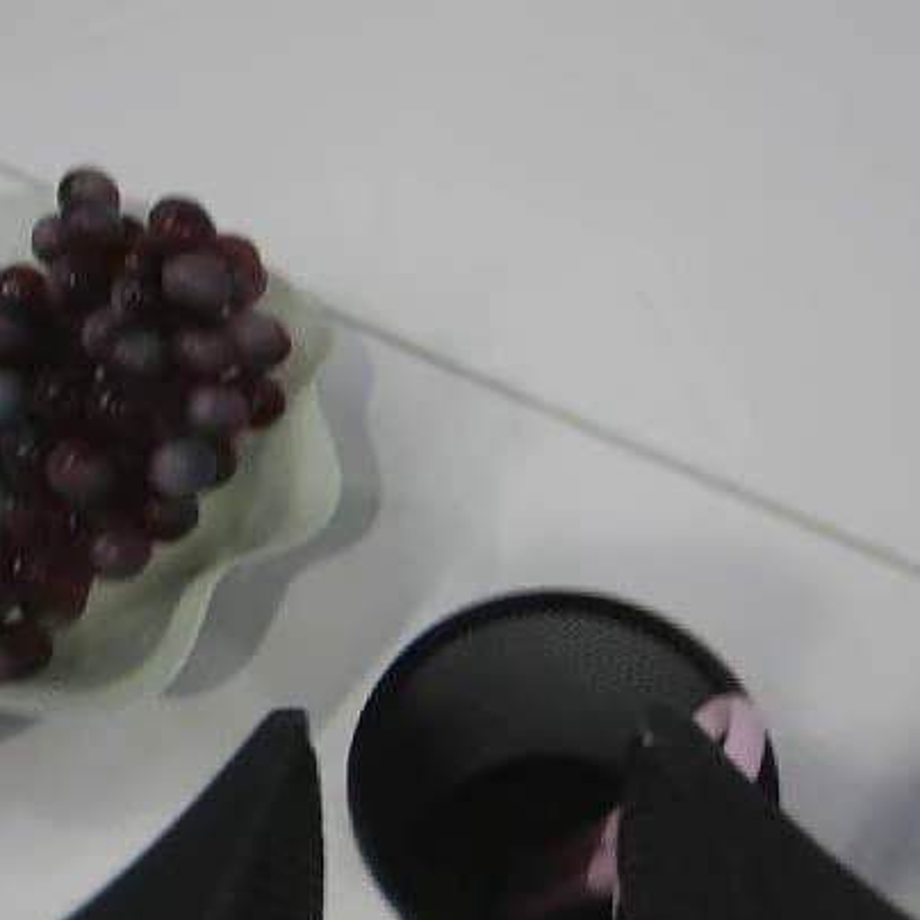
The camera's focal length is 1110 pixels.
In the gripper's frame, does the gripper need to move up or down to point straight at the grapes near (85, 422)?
down
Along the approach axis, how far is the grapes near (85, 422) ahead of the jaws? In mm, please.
190 millimetres
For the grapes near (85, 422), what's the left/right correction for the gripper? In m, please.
0.100 metres to the left
